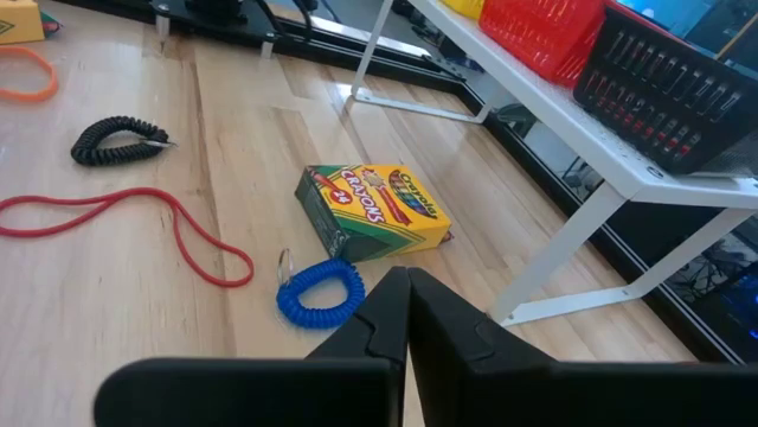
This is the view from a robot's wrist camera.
Seen from the camera, the blue coil near column 309, row 318 lies at a depth of 0.212 meters.
The width across the box near column 377, row 217 works out to 0.104 meters.
